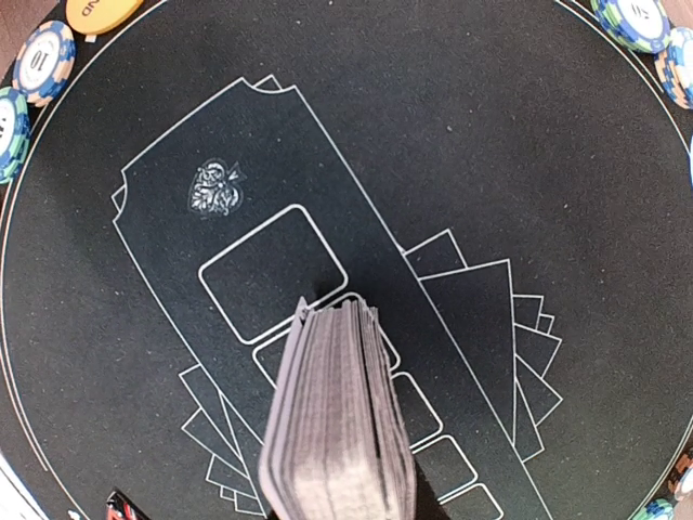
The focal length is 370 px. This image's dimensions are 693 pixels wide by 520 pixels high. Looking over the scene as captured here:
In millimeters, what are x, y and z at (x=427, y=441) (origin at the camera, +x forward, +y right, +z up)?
(133, 30, -74)

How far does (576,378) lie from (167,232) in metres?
0.174

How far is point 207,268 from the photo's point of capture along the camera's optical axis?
12.4cm

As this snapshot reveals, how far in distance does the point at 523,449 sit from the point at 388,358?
0.260ft

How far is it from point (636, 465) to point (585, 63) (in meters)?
0.206

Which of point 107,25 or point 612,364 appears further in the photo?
point 612,364

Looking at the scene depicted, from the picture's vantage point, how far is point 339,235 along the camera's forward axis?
0.123 metres

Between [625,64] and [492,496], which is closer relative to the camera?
[625,64]

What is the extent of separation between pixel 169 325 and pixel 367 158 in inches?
3.76

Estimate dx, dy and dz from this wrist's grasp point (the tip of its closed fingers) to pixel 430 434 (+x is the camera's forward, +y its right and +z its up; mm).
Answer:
(41, 30, -17)

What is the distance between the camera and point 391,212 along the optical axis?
12.3cm

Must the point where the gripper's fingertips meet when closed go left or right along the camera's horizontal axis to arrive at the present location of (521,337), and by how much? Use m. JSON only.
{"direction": "right", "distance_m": 0.063}

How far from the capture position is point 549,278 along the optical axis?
12.5cm

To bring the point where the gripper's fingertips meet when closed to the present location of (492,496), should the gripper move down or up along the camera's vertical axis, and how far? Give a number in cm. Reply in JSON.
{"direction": "down", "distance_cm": 5.7}

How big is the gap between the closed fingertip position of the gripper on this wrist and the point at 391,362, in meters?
0.042

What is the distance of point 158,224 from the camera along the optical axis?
0.123 metres

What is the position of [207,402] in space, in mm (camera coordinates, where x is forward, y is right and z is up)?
(131, -57, -58)

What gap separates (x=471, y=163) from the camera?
12.1 cm

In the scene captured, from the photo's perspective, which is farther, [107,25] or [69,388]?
[69,388]

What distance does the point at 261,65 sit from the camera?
0.116 metres

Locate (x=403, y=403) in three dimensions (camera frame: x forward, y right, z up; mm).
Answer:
(131, 20, -56)

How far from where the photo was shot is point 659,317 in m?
0.128

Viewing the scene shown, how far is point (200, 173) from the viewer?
12.1 cm

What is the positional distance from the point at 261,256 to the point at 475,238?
0.245 ft

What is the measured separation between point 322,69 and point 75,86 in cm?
10.9
